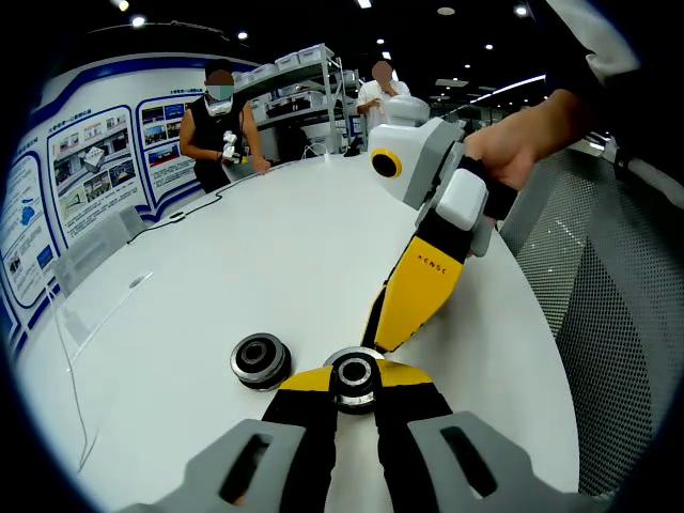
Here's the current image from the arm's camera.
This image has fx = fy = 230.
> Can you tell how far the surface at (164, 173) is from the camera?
~1478 millimetres
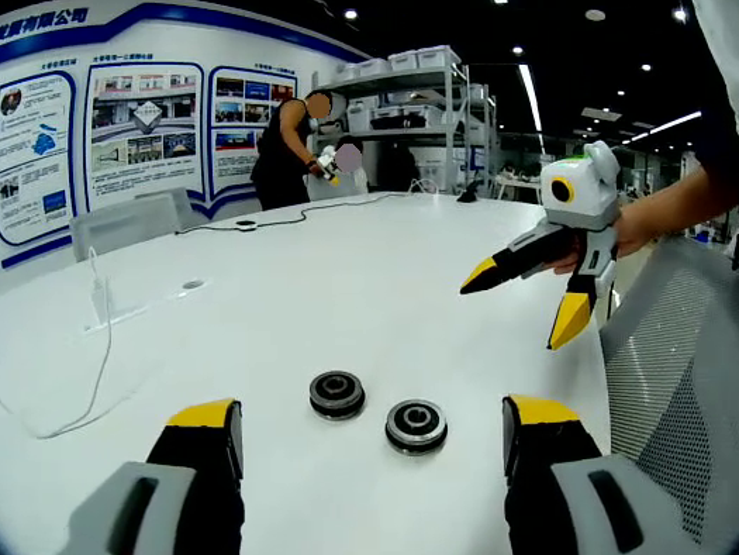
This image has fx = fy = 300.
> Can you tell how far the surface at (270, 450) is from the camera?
~180 millimetres
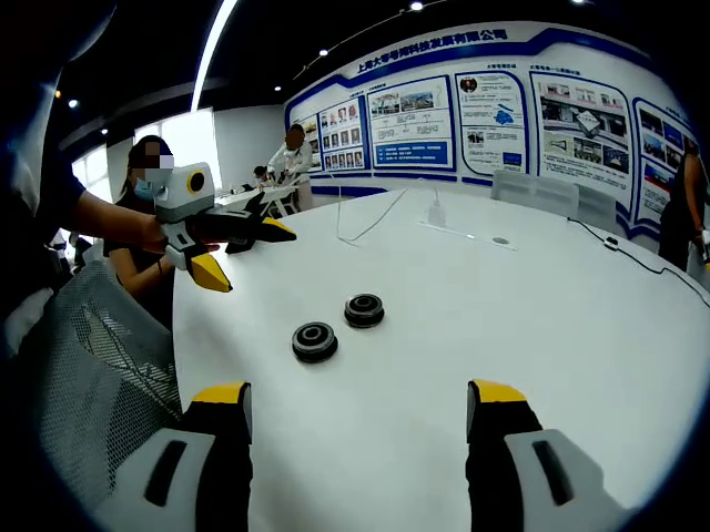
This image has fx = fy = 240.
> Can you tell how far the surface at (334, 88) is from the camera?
~2491 millimetres
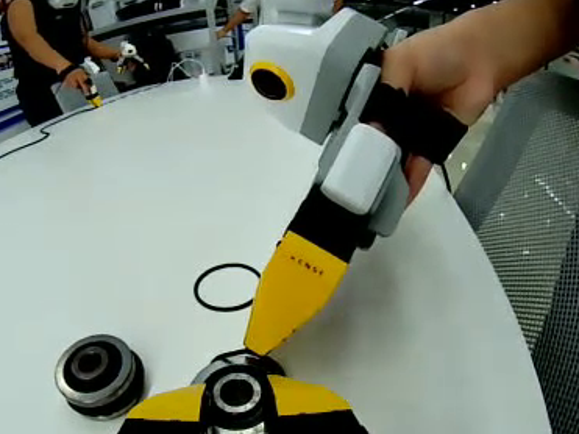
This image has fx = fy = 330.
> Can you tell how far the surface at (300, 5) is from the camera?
~153 millimetres
